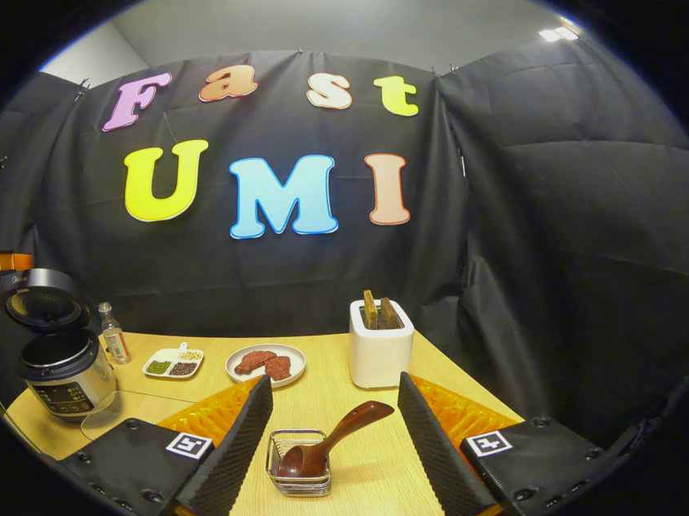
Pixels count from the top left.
Relative to the camera, the point at (188, 254) sits at a depth of 77.6 cm.
Along the camera's viewing axis, the point at (311, 179) is 87.6 cm out.
Seen from the camera, the white toaster located at (380, 354) lies at a depth of 46.2 cm.
The point at (492, 173) lies at roughly 80.4 cm from the camera.
In camera coordinates, the point at (304, 324) has a depth of 90.1 cm.
